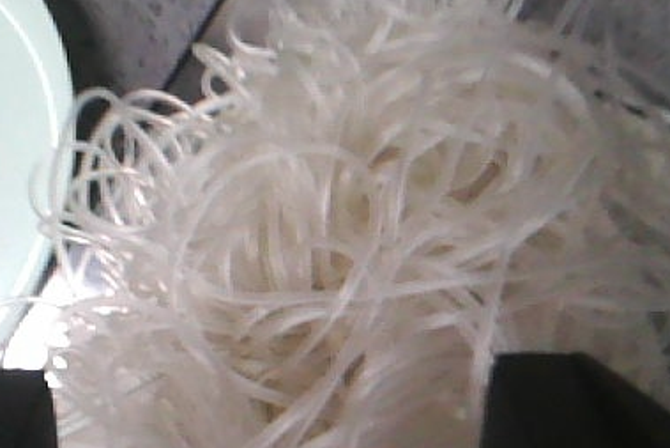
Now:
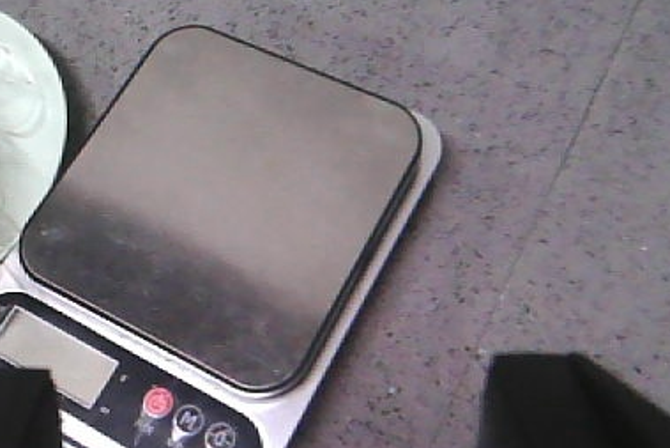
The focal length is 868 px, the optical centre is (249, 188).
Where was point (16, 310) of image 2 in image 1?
out of view
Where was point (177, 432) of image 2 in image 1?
out of view
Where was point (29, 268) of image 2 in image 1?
hidden
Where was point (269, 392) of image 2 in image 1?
out of view
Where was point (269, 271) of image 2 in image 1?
out of view
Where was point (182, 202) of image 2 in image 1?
hidden
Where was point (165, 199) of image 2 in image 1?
hidden
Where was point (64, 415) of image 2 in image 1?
out of view
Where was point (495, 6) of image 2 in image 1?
out of view
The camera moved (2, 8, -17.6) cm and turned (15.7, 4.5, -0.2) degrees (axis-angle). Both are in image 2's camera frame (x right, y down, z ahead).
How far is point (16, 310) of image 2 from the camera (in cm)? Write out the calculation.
Match in image 1: out of view, so can't triangulate
Depth ≈ 37.0 cm
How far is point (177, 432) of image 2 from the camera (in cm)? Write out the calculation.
Match in image 1: out of view, so can't triangulate
Depth ≈ 34.0 cm
